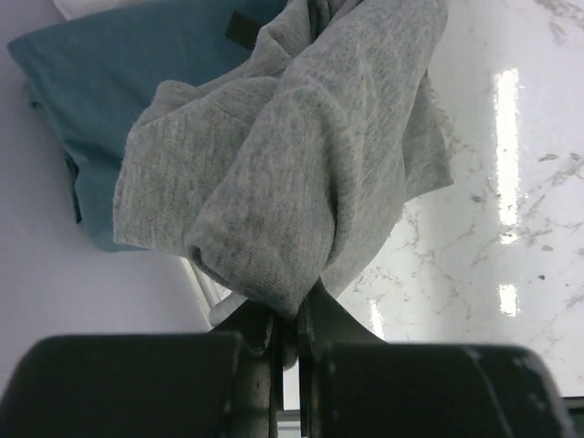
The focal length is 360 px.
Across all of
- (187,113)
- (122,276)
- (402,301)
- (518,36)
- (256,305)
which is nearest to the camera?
(256,305)

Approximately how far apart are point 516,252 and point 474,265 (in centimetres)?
4.1

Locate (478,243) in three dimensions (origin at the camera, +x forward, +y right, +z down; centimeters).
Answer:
(34.8, 17.8, 2.2)

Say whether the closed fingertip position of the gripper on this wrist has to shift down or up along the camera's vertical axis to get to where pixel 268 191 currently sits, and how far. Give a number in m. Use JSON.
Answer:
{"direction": "up", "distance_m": 0.027}

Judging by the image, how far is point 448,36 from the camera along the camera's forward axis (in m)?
0.270

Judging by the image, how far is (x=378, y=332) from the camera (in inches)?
16.52

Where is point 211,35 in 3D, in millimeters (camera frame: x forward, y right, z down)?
(247, -60, -129)

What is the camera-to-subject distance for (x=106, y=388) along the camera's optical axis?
3.1cm

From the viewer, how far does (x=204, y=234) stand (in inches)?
3.93

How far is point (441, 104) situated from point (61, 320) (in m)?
0.356

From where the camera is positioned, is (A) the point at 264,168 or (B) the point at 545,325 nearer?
(A) the point at 264,168

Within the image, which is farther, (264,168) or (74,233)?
(74,233)

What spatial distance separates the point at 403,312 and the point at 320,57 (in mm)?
336

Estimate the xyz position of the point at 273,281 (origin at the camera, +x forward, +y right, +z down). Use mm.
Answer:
(97, -6, 16)

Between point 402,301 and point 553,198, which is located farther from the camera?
point 402,301

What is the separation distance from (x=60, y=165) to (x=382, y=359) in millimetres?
346

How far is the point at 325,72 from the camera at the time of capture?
0.123 m

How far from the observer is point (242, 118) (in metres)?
0.134

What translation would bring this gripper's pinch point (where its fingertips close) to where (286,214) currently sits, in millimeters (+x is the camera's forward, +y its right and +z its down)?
(-47, -1, -20)

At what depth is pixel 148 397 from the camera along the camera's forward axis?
0.099 ft

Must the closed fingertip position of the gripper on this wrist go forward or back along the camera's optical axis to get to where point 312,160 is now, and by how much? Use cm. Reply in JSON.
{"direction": "back", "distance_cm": 3.8}

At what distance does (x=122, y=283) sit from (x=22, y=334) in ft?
0.344

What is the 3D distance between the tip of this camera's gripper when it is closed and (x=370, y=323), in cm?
29.7

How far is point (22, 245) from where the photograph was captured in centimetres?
26.2

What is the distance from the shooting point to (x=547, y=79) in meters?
0.275

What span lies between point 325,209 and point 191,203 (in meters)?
0.056

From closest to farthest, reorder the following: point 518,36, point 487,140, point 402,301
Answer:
point 518,36 < point 487,140 < point 402,301
